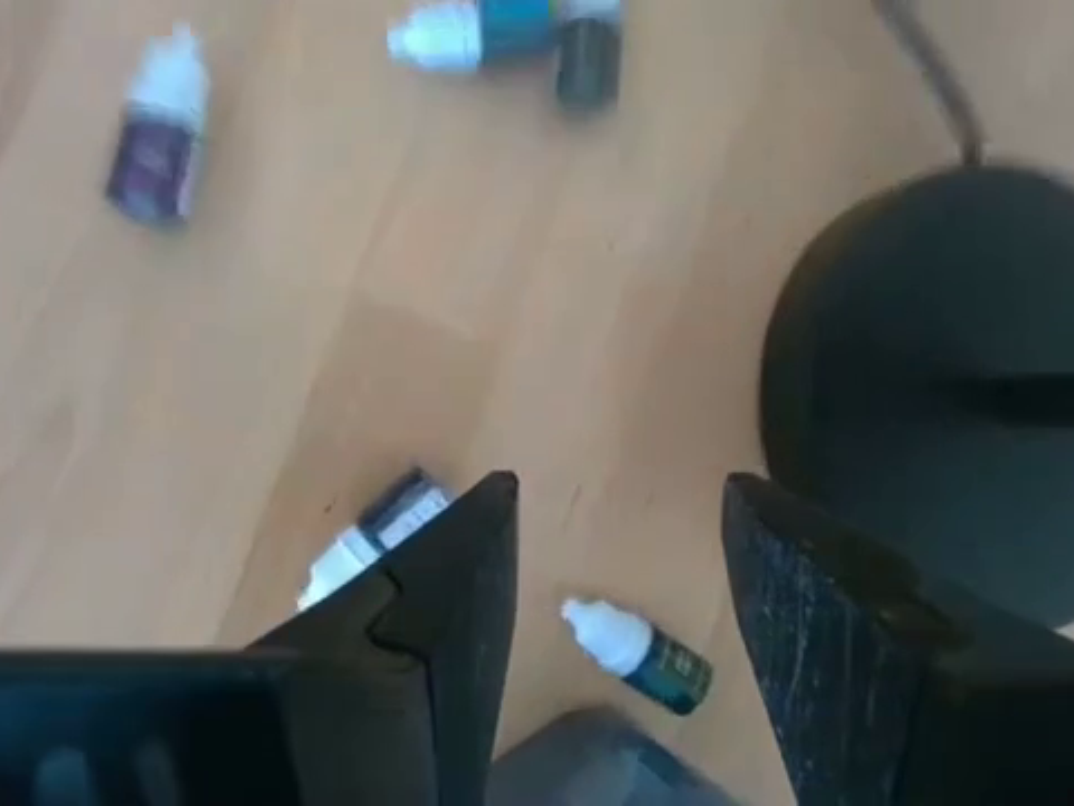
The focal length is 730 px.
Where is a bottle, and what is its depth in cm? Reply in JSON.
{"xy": [634, 650], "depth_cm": 21.1}
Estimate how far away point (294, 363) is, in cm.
19.9
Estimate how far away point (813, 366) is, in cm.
20.9
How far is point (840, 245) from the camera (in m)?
0.216
